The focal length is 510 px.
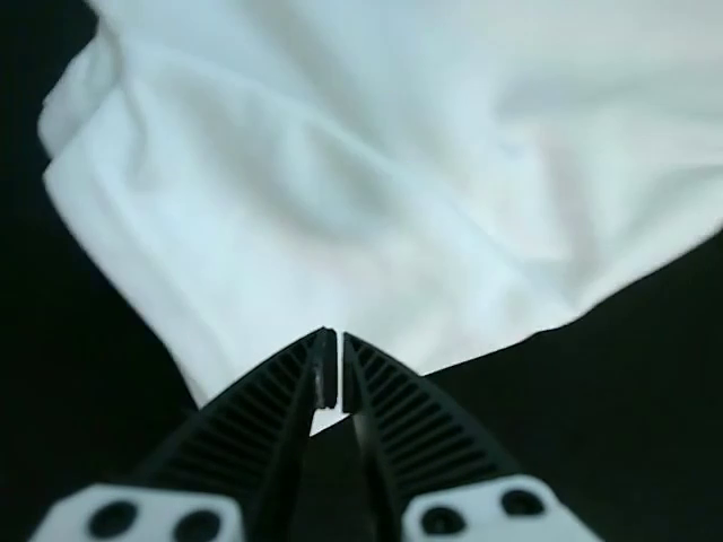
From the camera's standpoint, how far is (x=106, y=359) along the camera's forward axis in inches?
6.70

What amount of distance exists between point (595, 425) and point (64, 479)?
7.43 inches

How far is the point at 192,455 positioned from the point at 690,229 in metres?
0.16

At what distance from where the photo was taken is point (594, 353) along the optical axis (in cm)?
17.5

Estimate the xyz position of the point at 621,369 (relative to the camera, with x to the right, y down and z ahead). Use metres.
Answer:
(0.084, 0.034, 0.177)

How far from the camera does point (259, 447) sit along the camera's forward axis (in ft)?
0.30

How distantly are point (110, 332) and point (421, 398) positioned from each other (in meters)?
0.12

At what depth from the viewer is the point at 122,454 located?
7.02 inches

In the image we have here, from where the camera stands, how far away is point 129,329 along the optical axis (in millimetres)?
168

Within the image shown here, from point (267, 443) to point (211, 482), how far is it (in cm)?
1.2

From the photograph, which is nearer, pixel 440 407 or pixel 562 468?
pixel 440 407

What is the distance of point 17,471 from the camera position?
0.585 ft

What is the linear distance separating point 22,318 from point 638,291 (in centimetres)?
20.2

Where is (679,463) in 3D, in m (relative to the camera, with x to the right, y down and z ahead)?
(0.110, 0.070, 0.186)

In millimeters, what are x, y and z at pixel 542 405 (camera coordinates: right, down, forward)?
(58, 47, 179)

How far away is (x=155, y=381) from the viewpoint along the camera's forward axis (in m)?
0.17

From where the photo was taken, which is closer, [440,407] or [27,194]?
[440,407]

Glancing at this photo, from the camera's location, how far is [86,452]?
178 mm

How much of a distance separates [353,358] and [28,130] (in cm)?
12.0

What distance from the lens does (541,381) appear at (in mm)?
177
